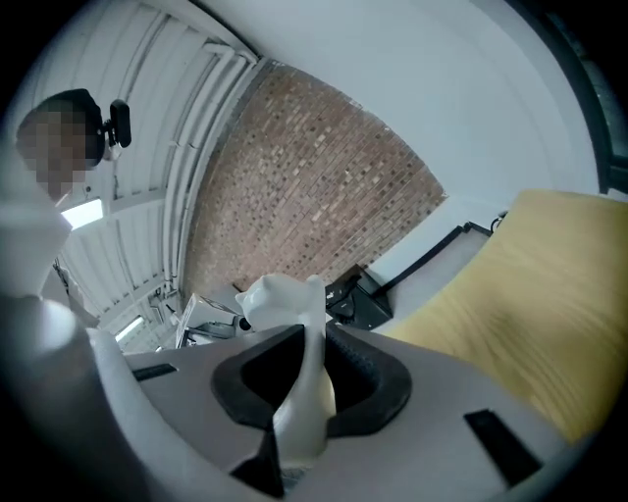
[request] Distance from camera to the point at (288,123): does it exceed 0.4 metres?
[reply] yes
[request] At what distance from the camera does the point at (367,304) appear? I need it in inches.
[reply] The camera is 44.8 inches from the point at (367,304).
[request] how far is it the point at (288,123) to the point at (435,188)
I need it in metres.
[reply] I'd say 1.419 metres.
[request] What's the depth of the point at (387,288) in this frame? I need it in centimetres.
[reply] Its depth is about 149.9 centimetres.
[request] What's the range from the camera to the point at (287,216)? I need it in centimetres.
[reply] I'd estimate 147.1 centimetres.
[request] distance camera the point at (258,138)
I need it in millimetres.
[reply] It's 1188 millimetres away.
